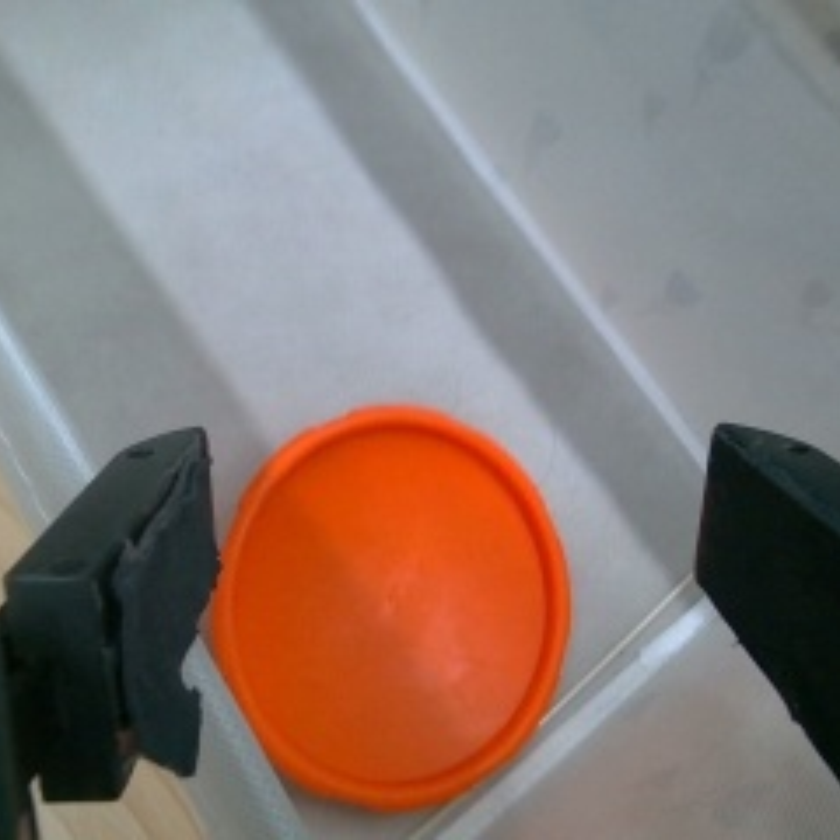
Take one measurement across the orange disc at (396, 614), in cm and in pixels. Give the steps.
Actual span ≈ 14.3 cm
Endpoints: (304, 431), (478, 778)
Span in the image = √((478 - 304)² + (778 - 431)²) = 388 px
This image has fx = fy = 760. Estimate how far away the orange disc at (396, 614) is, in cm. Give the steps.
Depth = focal length × actual span / span in the image = 760 × 14.3 / 388 = 28.0 cm
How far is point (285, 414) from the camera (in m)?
0.329
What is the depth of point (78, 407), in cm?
30.7
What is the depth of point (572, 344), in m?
0.380
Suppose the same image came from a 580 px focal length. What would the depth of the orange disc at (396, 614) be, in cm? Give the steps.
Depth = focal length × actual span / span in the image = 580 × 14.3 / 388 = 21.4 cm
